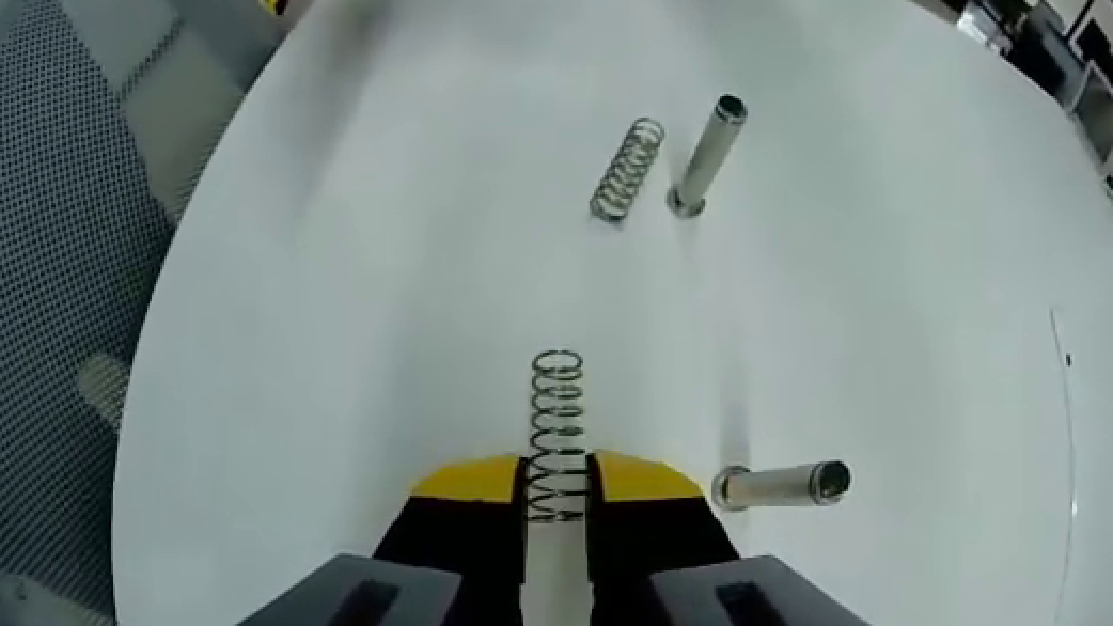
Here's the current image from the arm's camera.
Operator: Judging by the image, how wide do you think the thin coiled steel spring is?
Robot: around 1.8cm
Operator: How do the grey metal pin and the thin coiled steel spring compare, which is closer to the camera?
Robot: the grey metal pin
